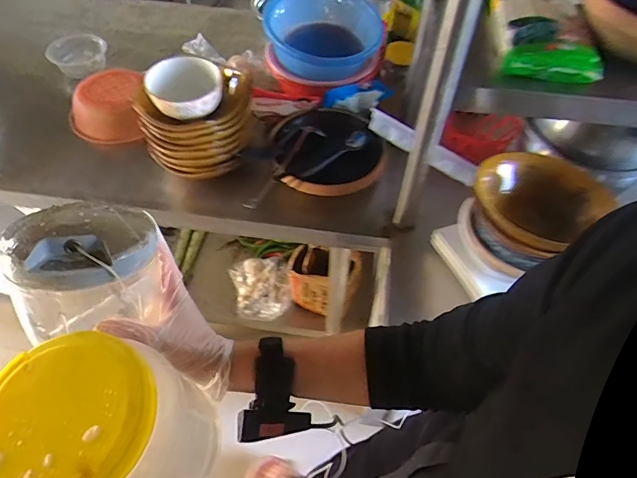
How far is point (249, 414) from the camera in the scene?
17.18 inches

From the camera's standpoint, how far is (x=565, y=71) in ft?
1.950

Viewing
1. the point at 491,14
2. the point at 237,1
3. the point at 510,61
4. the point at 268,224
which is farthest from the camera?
the point at 237,1

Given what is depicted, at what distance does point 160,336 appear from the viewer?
396mm

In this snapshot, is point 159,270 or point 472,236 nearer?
point 159,270

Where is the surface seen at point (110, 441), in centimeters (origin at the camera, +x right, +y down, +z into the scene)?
(-13.2, 12.8, 28.1)

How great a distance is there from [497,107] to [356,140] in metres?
0.342

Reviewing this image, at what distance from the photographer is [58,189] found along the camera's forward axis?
88.2cm

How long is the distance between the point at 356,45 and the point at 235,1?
1763 mm

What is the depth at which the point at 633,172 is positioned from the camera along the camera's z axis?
2.448 feet

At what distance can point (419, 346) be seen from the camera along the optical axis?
0.389 meters

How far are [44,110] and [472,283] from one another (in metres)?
1.078

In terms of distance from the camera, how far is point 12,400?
11.65 inches

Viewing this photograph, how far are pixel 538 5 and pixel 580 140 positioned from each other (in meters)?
0.223

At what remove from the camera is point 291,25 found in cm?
111.9

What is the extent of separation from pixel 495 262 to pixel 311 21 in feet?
2.488

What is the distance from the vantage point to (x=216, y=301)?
1.352 metres

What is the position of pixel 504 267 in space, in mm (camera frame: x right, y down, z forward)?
(272, 42, 650)

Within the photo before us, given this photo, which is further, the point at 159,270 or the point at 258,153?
the point at 258,153

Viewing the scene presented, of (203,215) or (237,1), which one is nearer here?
(203,215)

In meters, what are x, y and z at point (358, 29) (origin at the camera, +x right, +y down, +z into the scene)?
(0.095, -0.500, 1.063)

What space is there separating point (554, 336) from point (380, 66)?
86.8 centimetres

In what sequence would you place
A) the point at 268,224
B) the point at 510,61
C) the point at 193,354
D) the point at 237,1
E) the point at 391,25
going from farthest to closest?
the point at 237,1
the point at 391,25
the point at 268,224
the point at 510,61
the point at 193,354
